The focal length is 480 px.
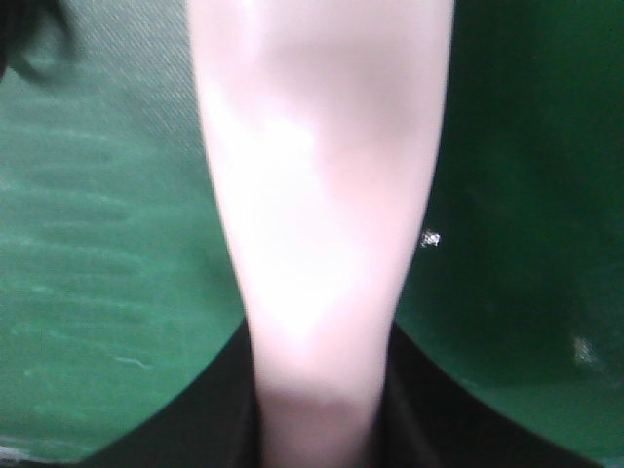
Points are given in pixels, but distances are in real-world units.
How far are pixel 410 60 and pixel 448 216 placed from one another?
0.081 metres

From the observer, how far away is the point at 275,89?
0.071 m

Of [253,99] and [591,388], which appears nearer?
[253,99]

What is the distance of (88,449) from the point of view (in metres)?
0.208

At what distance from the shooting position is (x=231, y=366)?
0.087 metres

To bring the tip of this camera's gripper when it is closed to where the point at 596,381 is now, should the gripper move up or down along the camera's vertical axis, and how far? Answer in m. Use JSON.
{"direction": "down", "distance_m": 0.026}

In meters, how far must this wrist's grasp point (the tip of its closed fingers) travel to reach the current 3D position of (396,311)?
0.052

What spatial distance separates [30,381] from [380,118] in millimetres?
190

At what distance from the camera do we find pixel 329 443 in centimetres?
8.6

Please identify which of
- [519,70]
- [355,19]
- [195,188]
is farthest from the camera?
[195,188]

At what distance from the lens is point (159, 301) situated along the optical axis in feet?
0.567

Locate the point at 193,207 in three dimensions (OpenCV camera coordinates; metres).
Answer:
(-0.038, -0.004, 0.156)

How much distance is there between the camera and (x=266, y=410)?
0.088m

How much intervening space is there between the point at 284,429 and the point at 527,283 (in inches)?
4.03

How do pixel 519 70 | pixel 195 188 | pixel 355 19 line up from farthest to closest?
pixel 195 188 → pixel 519 70 → pixel 355 19

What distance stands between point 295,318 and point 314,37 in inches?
1.77

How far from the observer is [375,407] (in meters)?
0.091

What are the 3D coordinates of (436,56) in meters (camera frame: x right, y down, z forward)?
(0.021, -0.028, 0.082)

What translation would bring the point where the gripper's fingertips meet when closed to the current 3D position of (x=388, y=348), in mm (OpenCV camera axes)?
(15, -5, -29)

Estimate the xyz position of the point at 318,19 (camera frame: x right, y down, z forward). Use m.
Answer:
(0.001, -0.028, 0.068)

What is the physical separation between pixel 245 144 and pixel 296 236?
0.66 inches

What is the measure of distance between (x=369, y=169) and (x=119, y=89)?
0.098 meters

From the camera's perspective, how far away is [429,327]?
0.545 feet

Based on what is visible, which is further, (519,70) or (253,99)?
(519,70)

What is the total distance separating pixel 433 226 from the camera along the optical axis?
15.0cm

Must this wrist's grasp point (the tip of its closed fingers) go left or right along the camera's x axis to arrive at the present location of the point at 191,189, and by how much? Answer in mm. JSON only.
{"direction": "left", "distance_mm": 38}

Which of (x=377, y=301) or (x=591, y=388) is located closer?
(x=377, y=301)
